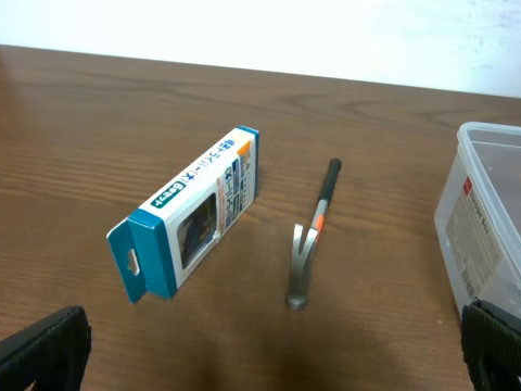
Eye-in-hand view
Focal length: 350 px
Q1. how much further forward from the fingertips to the box @ (162, 240)
A1. around 4.6 inches

Q2. How far should you strafe to line up with the box @ (162, 240)?
A2. left by 3.1 inches

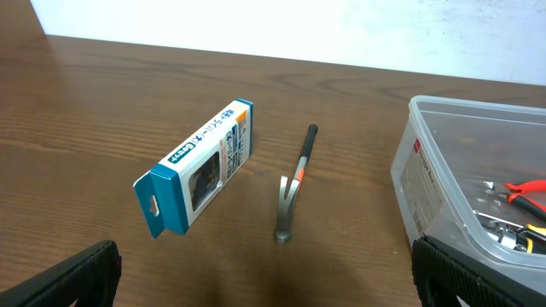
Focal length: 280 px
Q3. how much further forward from the fingertips to the box @ (177, 188)
A3. around 4.6 inches

Q4. How far should you strafe to line up with the box @ (177, 188)?
A4. left by 3.1 inches

